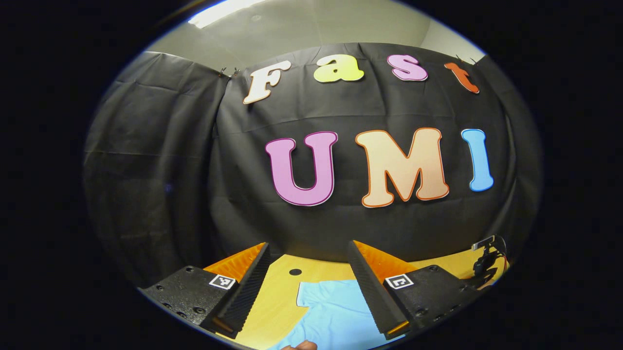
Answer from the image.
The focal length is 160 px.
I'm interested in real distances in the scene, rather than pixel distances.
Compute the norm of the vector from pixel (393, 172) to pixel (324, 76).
56.2 cm
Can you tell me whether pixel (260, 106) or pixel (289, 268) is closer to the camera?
pixel (289, 268)
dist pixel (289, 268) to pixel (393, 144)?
68.9 cm
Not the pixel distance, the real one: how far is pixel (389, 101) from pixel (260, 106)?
59.6 cm
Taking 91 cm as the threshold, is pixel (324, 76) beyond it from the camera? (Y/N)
N
